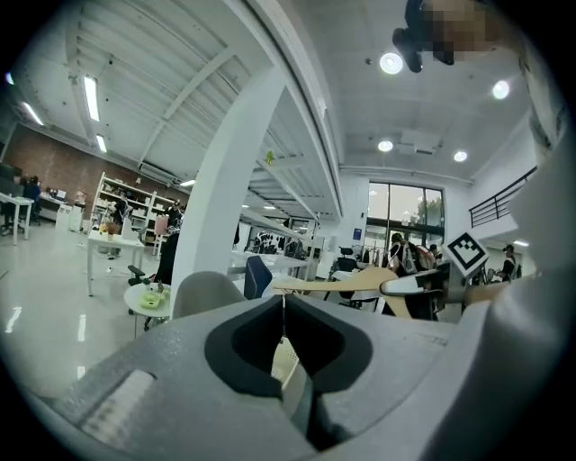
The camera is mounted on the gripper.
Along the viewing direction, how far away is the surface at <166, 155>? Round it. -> 9 feet
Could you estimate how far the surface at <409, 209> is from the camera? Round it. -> 15 feet
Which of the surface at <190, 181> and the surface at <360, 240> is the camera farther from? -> The surface at <360, 240>
